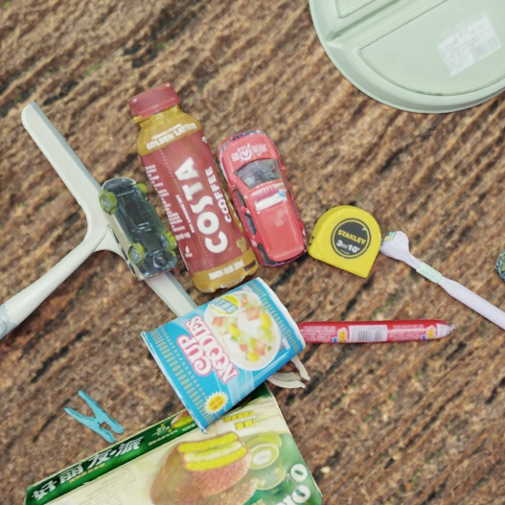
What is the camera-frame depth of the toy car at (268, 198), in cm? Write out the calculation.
Edge pixels: (240, 133), (286, 264)
Actual span across the line of sight: about 11.9 cm
Apparent span = sqrt((286 - 240)^2 + (264 - 133)^2) = 139 px
Focal length: about 880 px
Depth = focal length * actual span / apparent span = 880 * 11.9 / 139 = 75.3 cm
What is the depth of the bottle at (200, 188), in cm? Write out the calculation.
Edge pixels: (148, 89), (232, 286)
Actual span across the line of sight: about 18.0 cm
Apparent span = sqrt((232 - 148)^2 + (286 - 89)^2) = 214 px
Depth = focal length * actual span / apparent span = 880 * 18.0 / 214 = 74.0 cm
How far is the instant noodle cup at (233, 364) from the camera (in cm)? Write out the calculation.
Edge pixels: (170, 385), (286, 308)
Actual span across the line of sight: about 11.5 cm
Apparent span = sqrt((286 - 170)^2 + (385 - 308)^2) = 139 px
Depth = focal length * actual span / apparent span = 880 * 11.5 / 139 = 72.8 cm
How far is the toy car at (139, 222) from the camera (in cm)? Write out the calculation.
Edge pixels: (117, 177), (161, 273)
Actual span across the line of sight: about 8.9 cm
Apparent span = sqrt((161 - 117)^2 + (273 - 177)^2) = 106 px
Depth = focal length * actual span / apparent span = 880 * 8.9 / 106 = 73.9 cm
